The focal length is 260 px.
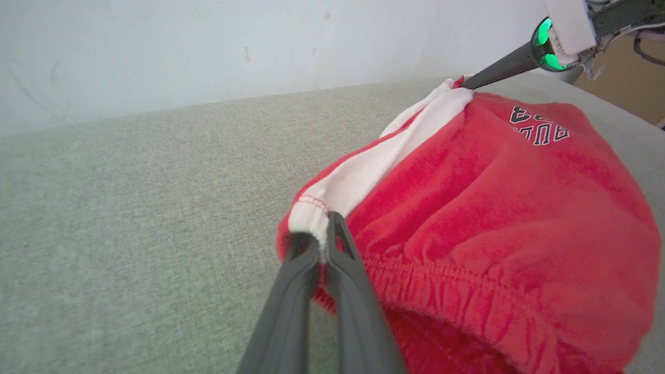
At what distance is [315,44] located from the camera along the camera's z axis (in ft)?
1.334

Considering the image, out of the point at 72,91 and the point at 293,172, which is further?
the point at 72,91

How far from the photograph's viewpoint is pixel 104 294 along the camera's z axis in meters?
0.109

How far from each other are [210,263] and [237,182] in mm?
57

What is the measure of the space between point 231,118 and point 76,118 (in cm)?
27.2

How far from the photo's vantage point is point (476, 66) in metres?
0.612

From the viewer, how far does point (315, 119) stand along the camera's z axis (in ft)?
0.767

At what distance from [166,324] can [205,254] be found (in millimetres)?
32

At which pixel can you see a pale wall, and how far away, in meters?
[205,46], 0.341 meters

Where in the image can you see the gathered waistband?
(455, 285)

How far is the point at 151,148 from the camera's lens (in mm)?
188

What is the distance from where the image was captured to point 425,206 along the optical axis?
0.478 ft

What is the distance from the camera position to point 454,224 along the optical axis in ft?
0.441

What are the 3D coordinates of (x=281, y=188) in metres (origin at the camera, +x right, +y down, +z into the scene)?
(-0.032, 0.001, 0.163)

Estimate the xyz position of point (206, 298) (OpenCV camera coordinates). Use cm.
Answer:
(-5.4, 4.8, 11.3)

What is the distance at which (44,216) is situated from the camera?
0.136m

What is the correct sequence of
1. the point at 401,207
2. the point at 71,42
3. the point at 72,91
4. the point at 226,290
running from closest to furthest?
the point at 226,290 → the point at 401,207 → the point at 71,42 → the point at 72,91

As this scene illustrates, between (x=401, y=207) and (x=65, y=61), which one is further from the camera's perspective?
(x=65, y=61)

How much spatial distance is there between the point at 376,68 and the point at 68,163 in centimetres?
46.5
